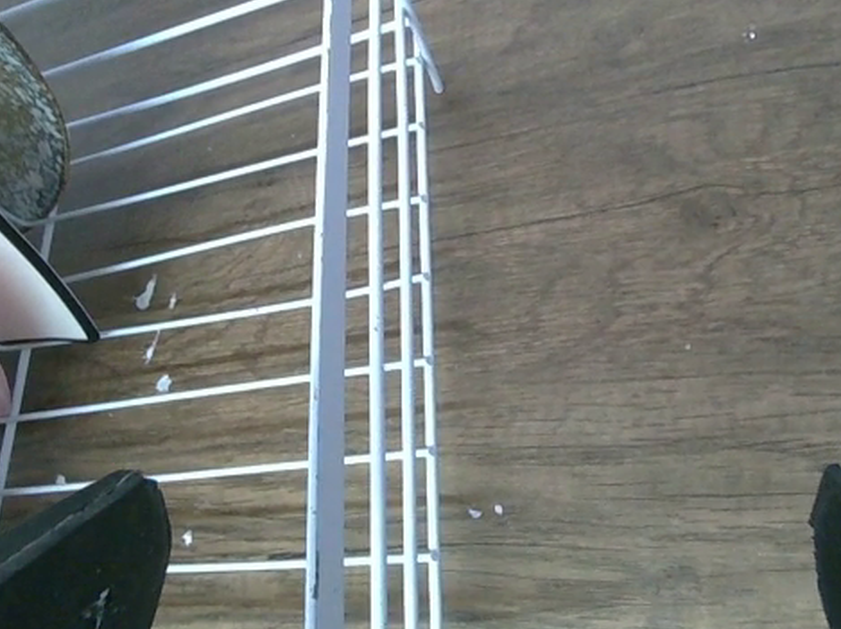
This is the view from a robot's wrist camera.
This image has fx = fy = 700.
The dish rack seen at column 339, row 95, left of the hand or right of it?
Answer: left
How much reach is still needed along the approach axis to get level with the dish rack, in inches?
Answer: 3.6 in
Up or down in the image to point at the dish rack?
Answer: up
